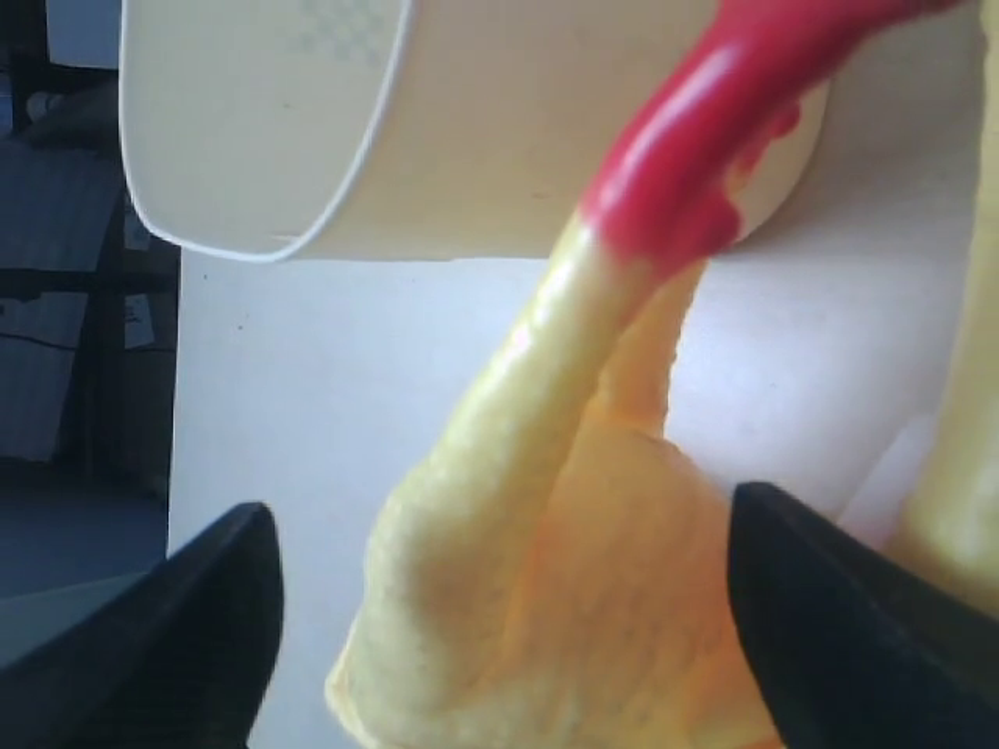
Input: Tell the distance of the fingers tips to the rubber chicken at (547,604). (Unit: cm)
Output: 1.5
